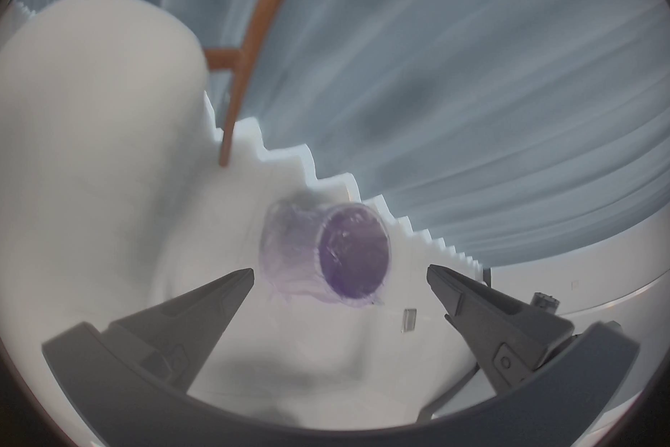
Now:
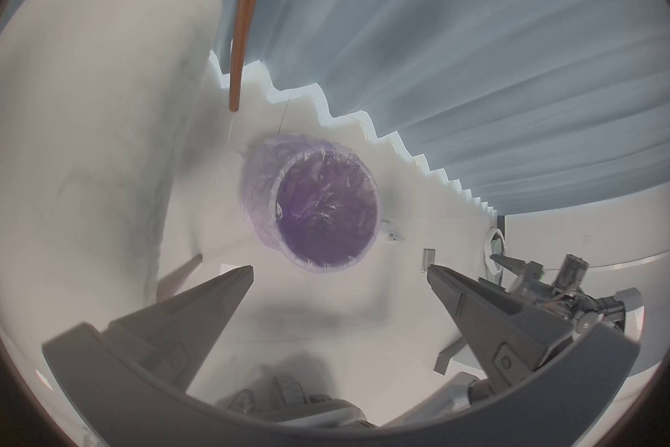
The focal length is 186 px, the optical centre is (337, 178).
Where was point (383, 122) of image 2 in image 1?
[369, 187]
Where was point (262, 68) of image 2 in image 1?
[256, 125]
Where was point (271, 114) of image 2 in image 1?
[260, 172]
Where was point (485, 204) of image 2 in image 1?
[470, 258]
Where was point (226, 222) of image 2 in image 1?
[205, 276]
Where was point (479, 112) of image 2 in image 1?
[462, 180]
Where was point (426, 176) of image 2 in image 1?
[409, 236]
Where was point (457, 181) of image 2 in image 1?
[441, 240]
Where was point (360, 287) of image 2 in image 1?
[336, 348]
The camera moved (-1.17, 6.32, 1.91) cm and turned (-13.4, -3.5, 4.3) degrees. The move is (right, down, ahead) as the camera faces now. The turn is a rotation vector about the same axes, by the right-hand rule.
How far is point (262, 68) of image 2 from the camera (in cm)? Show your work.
Match in image 1: (256, 125)
Lens distortion: too large to triangulate
Estimated depth ≈ 53.6 cm
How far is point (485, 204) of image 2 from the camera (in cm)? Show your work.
Match in image 1: (470, 258)
Lens distortion: too large to triangulate
Estimated depth ≈ 141.5 cm
